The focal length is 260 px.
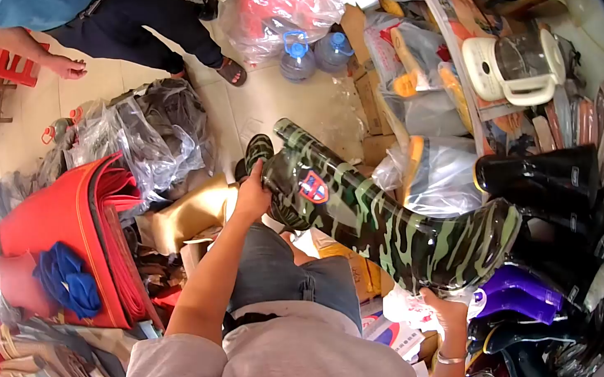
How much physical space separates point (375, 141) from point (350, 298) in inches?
27.97

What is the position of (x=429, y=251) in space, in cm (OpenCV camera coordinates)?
(18.0, 8.3, 31.4)

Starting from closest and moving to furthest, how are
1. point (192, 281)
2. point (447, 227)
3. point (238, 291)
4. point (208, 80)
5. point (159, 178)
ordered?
point (447, 227) → point (192, 281) → point (238, 291) → point (159, 178) → point (208, 80)

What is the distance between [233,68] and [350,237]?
3.403 ft

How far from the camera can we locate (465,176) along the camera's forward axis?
669mm

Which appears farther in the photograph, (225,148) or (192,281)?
(225,148)

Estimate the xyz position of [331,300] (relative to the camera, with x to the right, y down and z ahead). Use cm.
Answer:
(6.7, 23.5, 50.3)

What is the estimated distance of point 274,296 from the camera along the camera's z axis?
1.509 ft

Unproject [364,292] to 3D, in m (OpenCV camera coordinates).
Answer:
(0.260, 0.413, 0.943)

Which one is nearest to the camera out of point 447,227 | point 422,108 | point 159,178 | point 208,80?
point 447,227

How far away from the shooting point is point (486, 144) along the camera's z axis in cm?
52.1

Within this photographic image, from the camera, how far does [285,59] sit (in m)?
0.999

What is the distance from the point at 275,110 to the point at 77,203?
0.979m

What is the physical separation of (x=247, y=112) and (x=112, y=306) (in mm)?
1034

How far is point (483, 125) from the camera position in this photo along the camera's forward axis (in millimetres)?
509

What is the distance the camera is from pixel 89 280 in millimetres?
425

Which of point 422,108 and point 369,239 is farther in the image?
point 422,108

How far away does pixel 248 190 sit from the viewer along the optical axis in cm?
46.7

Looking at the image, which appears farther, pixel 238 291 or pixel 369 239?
pixel 238 291

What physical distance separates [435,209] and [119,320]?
94.0 cm

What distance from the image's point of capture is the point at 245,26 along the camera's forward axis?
0.778m

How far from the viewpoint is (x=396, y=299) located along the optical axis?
1.445 feet

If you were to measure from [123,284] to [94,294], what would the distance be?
0.094 metres
